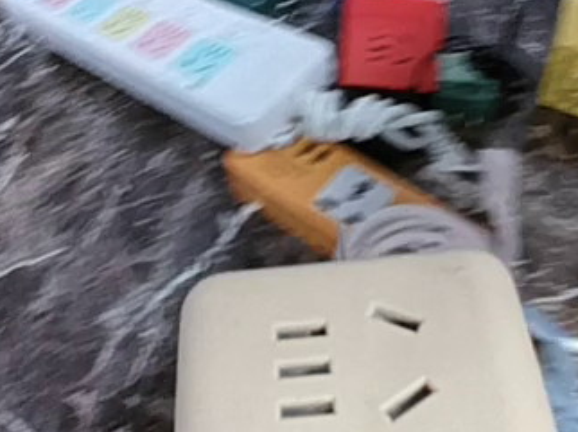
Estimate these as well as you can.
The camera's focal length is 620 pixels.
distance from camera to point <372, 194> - 33.9 cm.
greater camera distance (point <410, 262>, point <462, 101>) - Point <462, 101>.
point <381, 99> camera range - 37.7 cm.
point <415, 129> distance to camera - 34.8 cm.
